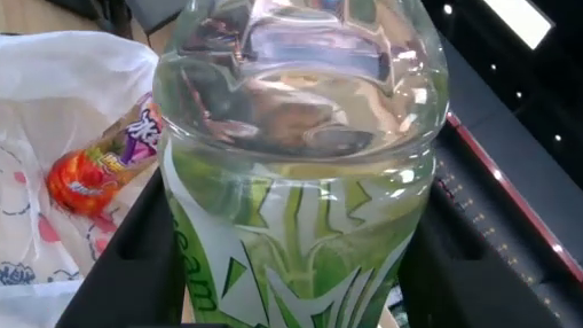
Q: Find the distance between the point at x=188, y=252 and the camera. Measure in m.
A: 0.083 metres
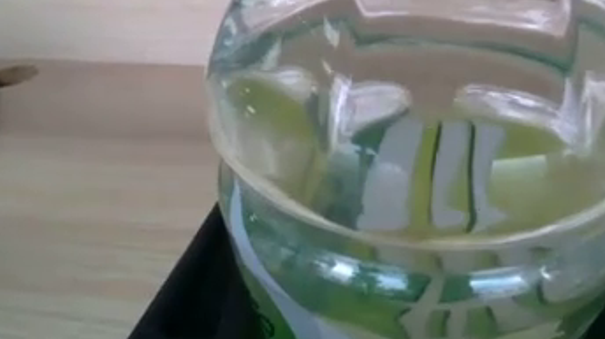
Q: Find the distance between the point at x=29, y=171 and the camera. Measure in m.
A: 0.419 metres
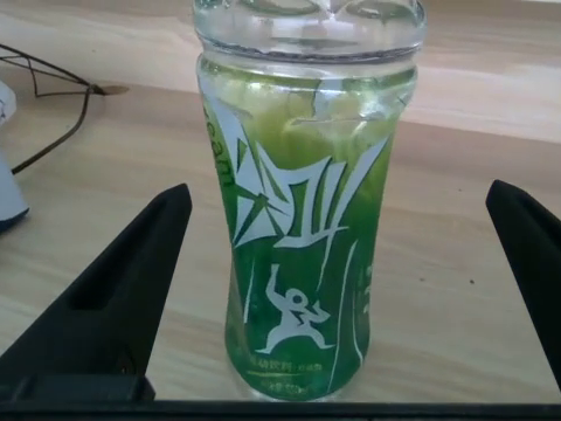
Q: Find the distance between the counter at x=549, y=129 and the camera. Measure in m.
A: 0.433 metres
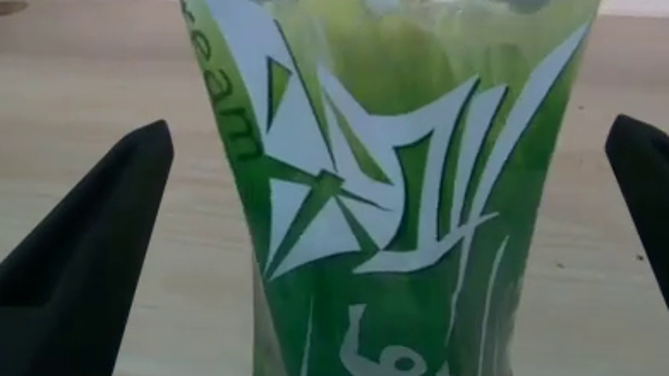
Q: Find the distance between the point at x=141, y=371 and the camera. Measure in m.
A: 0.207 metres
